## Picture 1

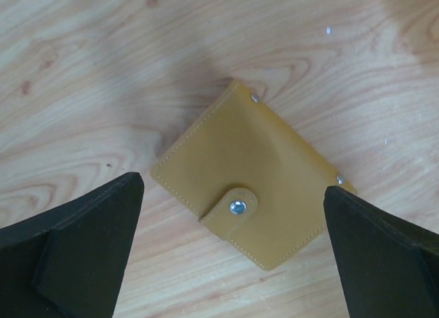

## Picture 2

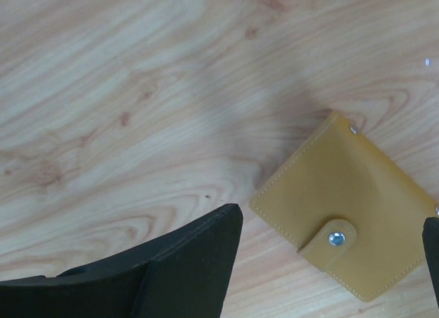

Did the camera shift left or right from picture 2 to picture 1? Right.
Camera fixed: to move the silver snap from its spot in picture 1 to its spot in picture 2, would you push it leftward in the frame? No.
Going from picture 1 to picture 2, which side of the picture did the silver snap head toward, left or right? Right.
